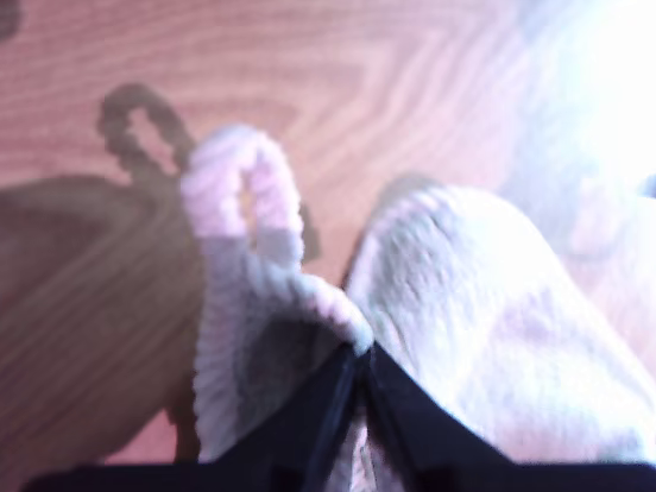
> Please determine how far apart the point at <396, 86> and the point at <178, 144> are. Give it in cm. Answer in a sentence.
Taking depth into account, the point at <396, 86> and the point at <178, 144> are 9.2 cm apart.
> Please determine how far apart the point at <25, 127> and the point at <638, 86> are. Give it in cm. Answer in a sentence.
Taking depth into account, the point at <25, 127> and the point at <638, 86> are 34.4 cm apart.
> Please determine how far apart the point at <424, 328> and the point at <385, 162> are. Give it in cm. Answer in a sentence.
Taking depth into account, the point at <424, 328> and the point at <385, 162> are 6.4 cm apart.
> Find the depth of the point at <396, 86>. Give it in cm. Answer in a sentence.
The point at <396, 86> has a depth from the camera of 20.7 cm.
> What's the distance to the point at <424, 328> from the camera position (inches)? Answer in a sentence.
In this image, the depth of the point at <424, 328> is roughly 7.3 in.
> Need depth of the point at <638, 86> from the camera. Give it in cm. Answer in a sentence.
Looking through the camera, the point at <638, 86> is about 33.5 cm away.
